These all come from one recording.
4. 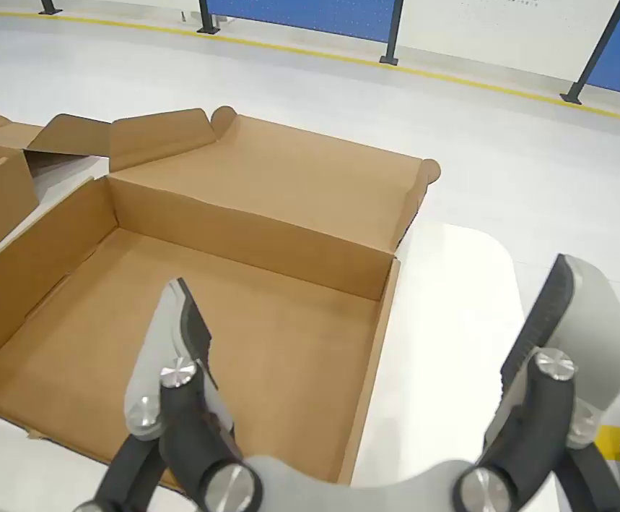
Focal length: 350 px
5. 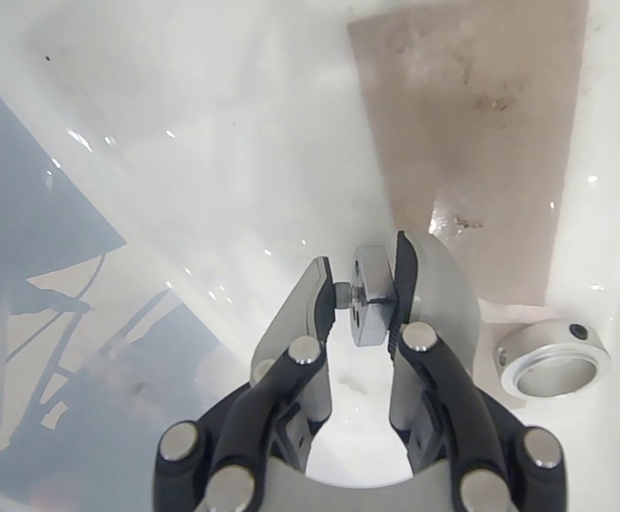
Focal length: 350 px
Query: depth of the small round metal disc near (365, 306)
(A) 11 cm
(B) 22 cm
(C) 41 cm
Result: (A)
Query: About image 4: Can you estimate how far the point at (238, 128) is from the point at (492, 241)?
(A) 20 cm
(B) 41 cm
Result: (B)
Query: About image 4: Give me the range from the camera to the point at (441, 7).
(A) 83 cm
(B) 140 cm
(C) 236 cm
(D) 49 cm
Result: (C)
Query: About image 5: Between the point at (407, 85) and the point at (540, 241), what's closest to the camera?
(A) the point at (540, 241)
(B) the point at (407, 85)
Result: (B)
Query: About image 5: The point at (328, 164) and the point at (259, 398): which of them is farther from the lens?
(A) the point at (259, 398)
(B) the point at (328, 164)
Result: (B)
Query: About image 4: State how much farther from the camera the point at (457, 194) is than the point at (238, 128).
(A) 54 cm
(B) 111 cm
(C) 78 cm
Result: (B)
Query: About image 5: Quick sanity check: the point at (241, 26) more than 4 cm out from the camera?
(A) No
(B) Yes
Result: (B)
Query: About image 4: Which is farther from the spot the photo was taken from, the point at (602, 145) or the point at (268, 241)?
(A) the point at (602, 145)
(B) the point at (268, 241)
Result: (A)
